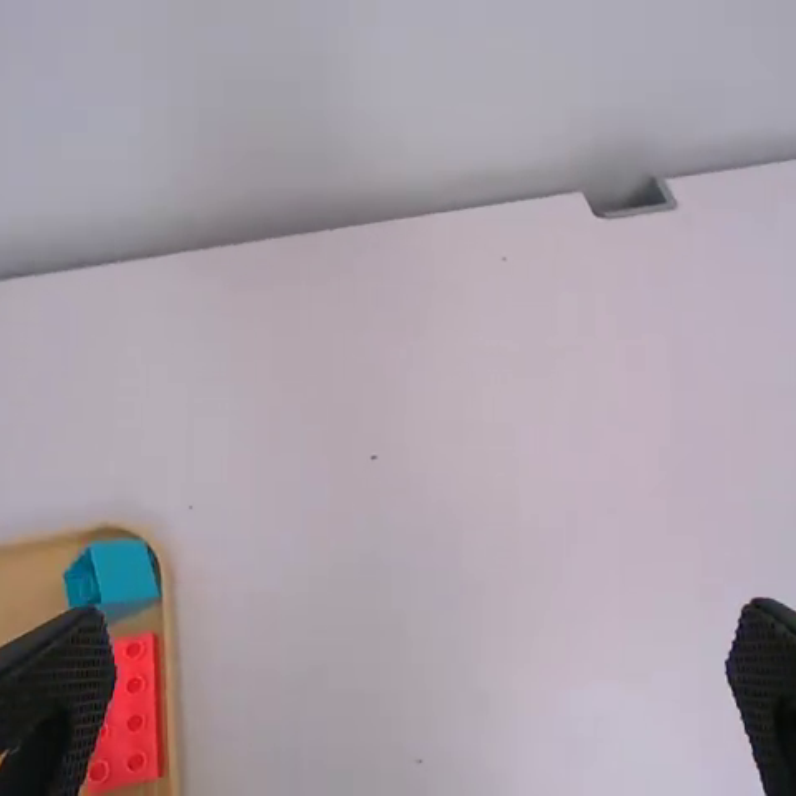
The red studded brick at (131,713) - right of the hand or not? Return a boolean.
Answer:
False
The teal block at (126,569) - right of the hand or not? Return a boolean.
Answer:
False
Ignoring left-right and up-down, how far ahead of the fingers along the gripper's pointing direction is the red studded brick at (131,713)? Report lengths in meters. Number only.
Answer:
0.131
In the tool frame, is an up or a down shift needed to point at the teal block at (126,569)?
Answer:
down
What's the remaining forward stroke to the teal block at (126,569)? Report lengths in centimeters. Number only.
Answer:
17.9
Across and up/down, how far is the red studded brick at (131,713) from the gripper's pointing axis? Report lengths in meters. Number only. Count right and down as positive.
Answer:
[-0.133, 0.184]
